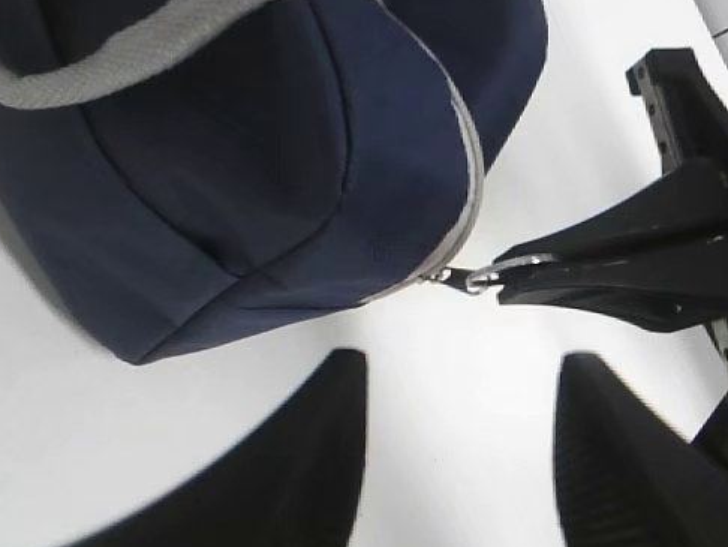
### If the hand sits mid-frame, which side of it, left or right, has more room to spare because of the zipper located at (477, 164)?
left

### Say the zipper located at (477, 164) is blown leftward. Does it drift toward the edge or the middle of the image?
the middle

